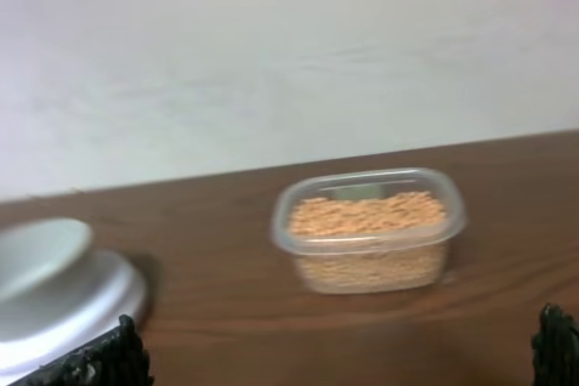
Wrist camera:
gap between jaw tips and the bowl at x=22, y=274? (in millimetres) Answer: It measures 394 mm.
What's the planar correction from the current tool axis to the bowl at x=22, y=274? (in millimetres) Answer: It's 290 mm to the left and 129 mm down in the gripper's frame.
